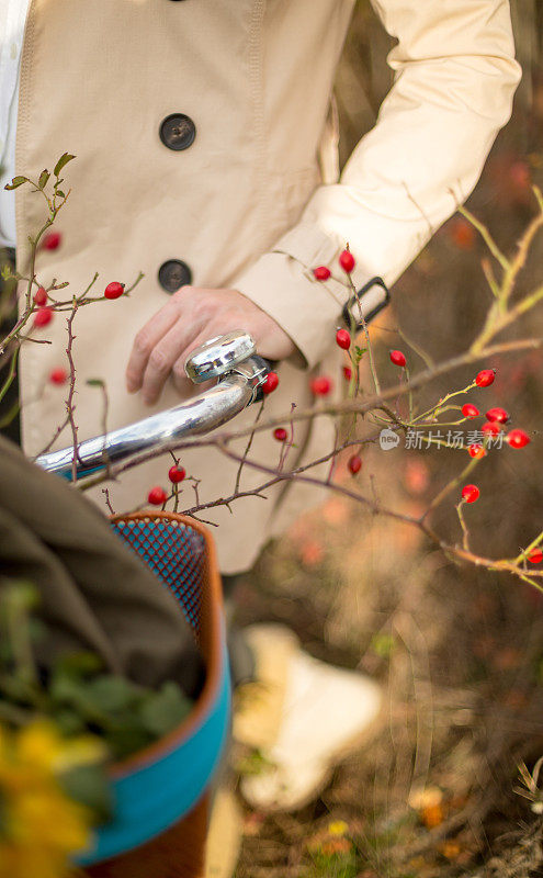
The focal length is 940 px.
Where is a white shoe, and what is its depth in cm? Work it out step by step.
Pixel: (310, 731)
Edges: (269, 808), (343, 670)
Apparent size = √((343 − 269)² + (808 − 670)²) = 157 px
Real size ≈ 17.0 cm
Distance from the camera = focal length × real size / apparent size = 940 × 17.0 / 157 = 101.8 cm
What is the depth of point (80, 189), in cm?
58.5
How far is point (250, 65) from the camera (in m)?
0.58
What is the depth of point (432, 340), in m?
1.27
